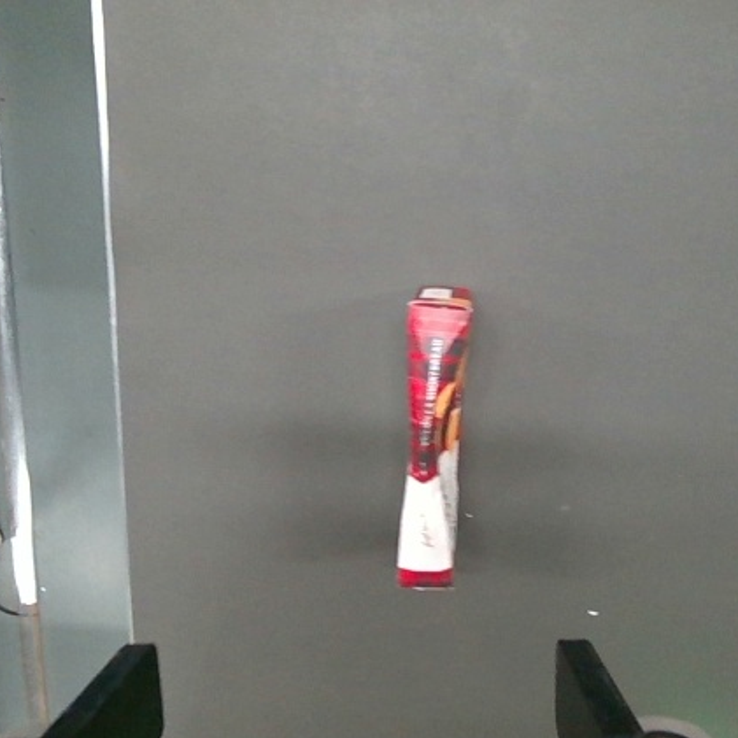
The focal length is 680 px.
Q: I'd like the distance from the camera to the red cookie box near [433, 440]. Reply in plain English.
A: The red cookie box near [433, 440] lies at roughly 468 mm from the camera.
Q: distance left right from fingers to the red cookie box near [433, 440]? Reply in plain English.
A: The lateral shift required before the jaws line up with the red cookie box near [433, 440] is 35 mm right.
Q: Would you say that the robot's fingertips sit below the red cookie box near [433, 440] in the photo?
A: Yes.
